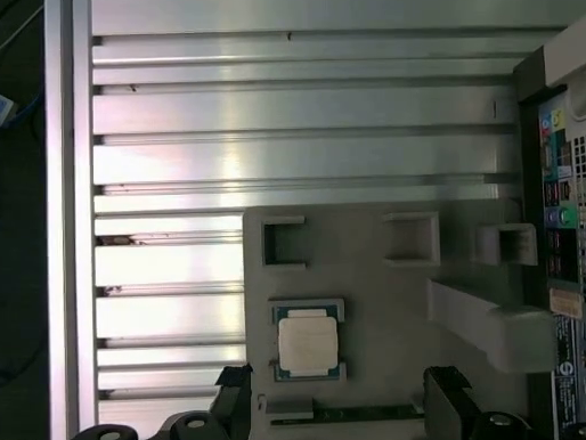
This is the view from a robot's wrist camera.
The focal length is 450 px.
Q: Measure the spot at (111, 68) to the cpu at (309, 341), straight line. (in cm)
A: I'd say 26.2cm.
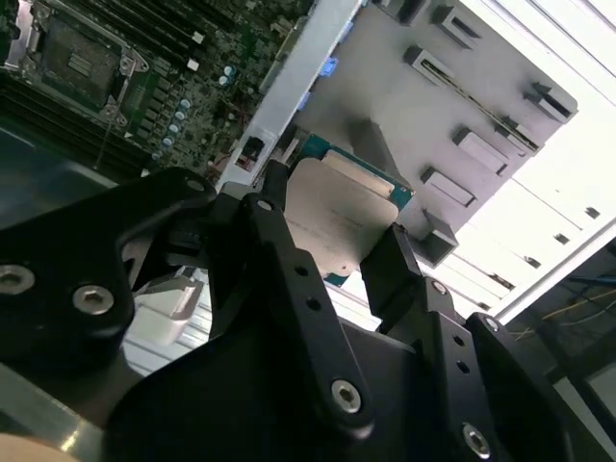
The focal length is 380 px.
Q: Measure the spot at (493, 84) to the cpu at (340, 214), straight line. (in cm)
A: I'd say 27.8cm.
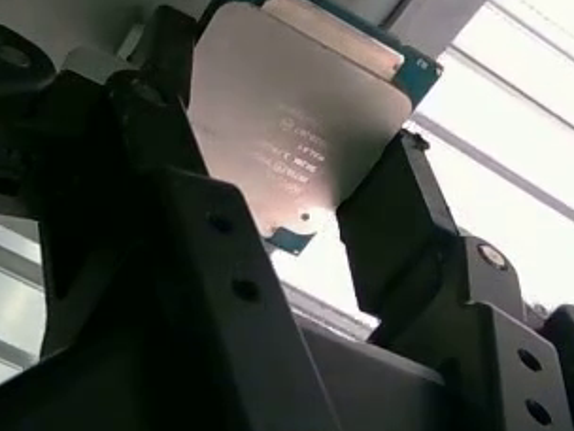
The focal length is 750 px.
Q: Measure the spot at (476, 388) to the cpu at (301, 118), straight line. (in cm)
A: I'd say 6.5cm.
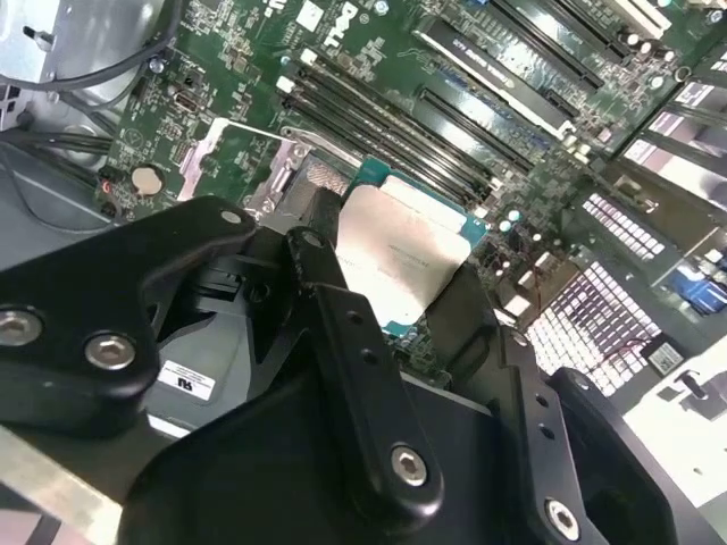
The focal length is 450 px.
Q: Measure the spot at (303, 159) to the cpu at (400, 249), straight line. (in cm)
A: I'd say 18.0cm.
